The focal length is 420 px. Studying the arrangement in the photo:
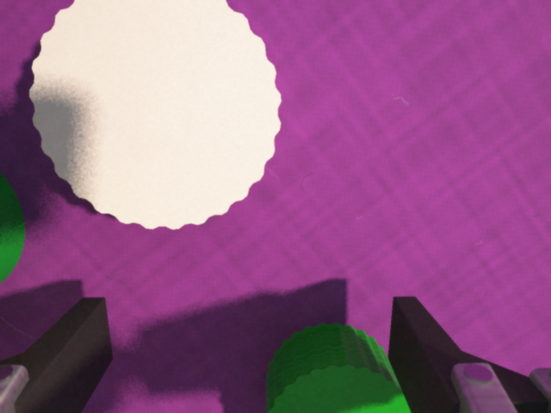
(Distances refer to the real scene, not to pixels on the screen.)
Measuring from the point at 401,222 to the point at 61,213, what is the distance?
96mm

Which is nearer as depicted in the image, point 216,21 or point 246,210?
point 216,21

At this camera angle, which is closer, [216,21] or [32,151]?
[216,21]

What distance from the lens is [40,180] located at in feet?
0.376

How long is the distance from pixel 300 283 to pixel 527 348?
7.4 cm

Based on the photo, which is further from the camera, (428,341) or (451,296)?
(451,296)

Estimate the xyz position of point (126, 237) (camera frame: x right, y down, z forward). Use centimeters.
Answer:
(-4.3, 0.9, 11.9)

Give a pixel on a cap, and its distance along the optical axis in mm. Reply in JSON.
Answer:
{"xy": [332, 374], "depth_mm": 106}

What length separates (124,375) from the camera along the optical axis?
12.9 cm

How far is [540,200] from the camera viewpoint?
11.8 cm

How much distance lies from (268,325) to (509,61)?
99mm

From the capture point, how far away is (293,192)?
116 millimetres

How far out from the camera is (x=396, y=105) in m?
0.111

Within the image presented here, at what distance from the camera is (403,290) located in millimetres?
124

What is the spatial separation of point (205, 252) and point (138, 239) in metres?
0.019

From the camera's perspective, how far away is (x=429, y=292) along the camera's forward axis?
0.406 ft

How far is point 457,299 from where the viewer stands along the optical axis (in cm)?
12.5

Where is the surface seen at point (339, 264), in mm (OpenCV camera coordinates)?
(19, 17, 121)
